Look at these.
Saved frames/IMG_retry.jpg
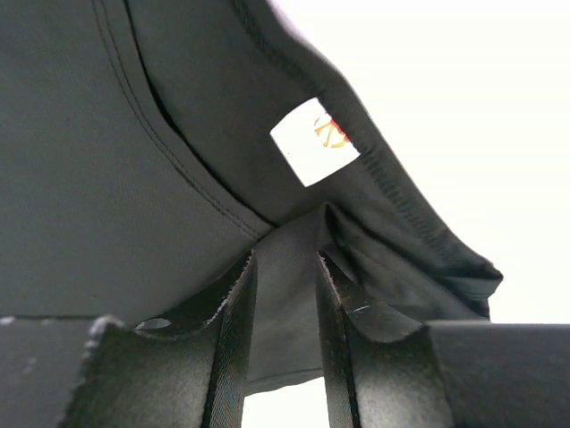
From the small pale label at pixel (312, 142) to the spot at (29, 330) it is 12 cm.
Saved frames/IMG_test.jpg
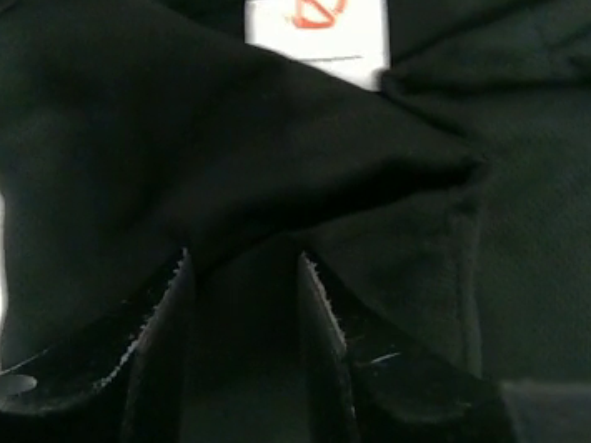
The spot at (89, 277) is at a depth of 14 cm.
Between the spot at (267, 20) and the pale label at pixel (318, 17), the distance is 1 cm.
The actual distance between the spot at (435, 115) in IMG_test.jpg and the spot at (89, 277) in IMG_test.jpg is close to 8 cm.
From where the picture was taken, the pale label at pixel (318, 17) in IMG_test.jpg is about 14 cm away.
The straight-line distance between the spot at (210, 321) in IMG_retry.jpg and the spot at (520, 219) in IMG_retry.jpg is 14 cm.
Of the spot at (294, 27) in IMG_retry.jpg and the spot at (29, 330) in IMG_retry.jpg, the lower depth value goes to the spot at (29, 330) in IMG_retry.jpg.
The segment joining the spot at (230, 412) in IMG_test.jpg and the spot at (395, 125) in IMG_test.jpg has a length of 7 cm.
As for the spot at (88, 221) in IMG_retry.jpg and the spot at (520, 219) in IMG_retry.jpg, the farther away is the spot at (88, 221) in IMG_retry.jpg.
